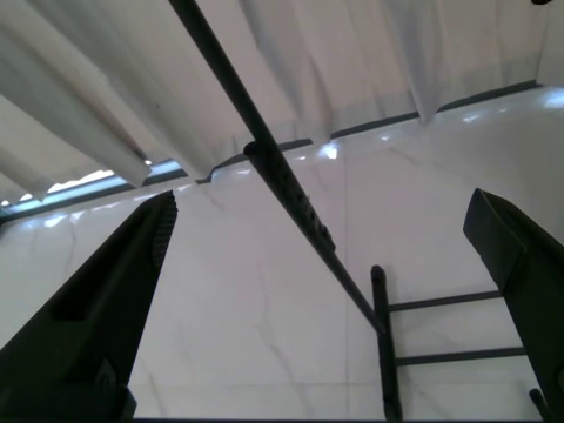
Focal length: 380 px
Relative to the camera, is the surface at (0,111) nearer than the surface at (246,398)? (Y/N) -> N
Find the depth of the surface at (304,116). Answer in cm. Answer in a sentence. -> The range from the camera to the surface at (304,116) is 141 centimeters.
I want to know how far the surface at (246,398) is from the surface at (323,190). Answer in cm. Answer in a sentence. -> The segment joining the surface at (246,398) and the surface at (323,190) has a length of 73 centimeters.
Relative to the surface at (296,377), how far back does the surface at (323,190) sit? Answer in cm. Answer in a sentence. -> Seen from the camera, the surface at (323,190) lies further off than the surface at (296,377) by about 34 centimeters.
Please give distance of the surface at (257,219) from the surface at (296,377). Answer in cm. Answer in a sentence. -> The estimated distance from the surface at (296,377) to the surface at (257,219) is 59 centimeters.
